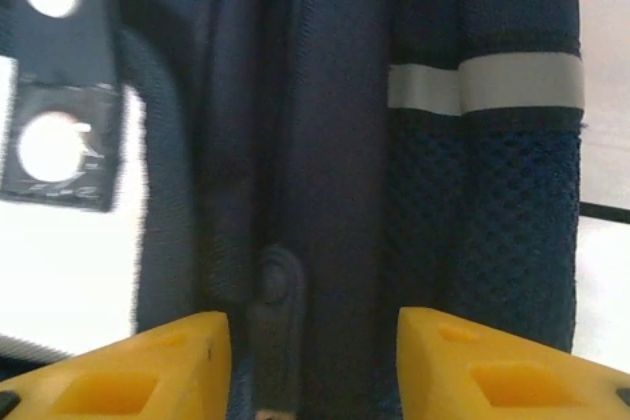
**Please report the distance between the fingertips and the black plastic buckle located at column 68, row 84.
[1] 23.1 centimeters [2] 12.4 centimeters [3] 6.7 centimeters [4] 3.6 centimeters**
[3]

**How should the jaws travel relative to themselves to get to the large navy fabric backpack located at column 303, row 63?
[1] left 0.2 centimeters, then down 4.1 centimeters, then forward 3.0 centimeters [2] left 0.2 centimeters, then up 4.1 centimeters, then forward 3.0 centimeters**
[2]

